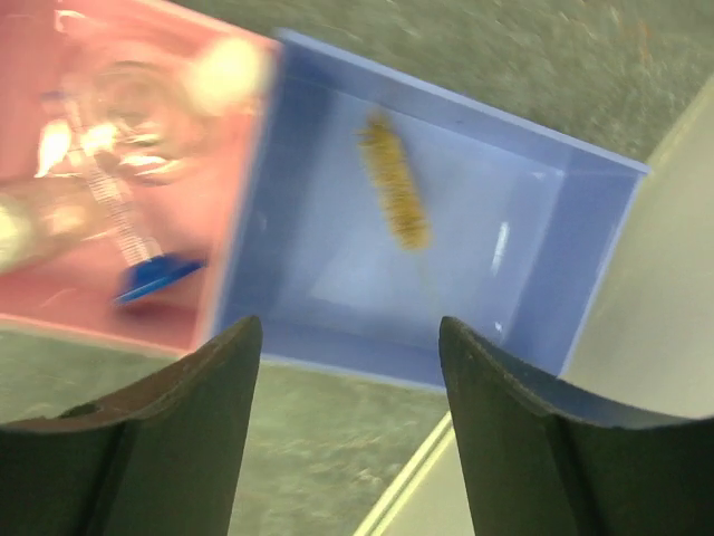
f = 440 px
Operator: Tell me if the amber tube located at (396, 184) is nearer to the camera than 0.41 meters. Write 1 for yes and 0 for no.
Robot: 1
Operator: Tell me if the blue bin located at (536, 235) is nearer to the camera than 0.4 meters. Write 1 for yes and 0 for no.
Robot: 1
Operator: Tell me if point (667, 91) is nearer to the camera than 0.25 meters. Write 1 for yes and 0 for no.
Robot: 0
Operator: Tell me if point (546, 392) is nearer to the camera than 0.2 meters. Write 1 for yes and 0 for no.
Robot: 1
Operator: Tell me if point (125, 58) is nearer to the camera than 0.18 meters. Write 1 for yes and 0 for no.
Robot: 0
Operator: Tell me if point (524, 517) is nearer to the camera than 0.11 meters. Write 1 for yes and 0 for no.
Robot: 1
